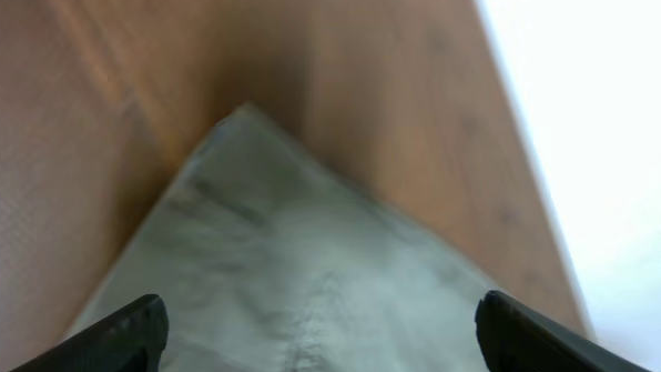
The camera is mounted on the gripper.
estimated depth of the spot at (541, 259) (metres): 0.437
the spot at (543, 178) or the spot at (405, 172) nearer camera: spot at (405, 172)
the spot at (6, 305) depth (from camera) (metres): 0.140
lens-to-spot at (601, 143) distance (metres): 0.372
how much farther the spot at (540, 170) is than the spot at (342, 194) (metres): 0.188
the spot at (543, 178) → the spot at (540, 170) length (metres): 0.012
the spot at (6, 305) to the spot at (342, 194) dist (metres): 0.179
